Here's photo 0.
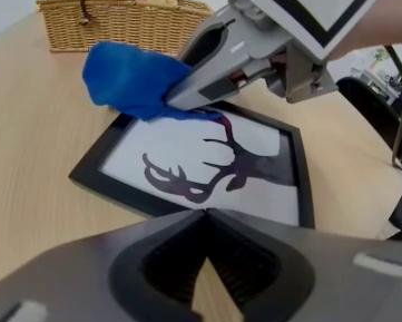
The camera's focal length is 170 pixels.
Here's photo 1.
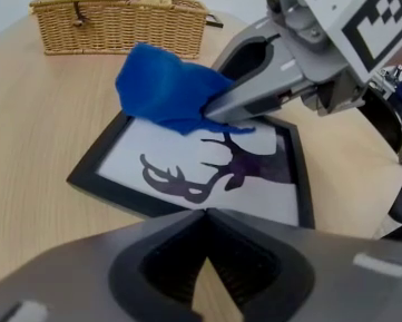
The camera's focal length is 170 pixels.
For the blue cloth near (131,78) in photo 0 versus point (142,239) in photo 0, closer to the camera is point (142,239) in photo 0.
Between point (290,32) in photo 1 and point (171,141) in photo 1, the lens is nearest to point (290,32) in photo 1.
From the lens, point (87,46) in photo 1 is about 213 millimetres away.
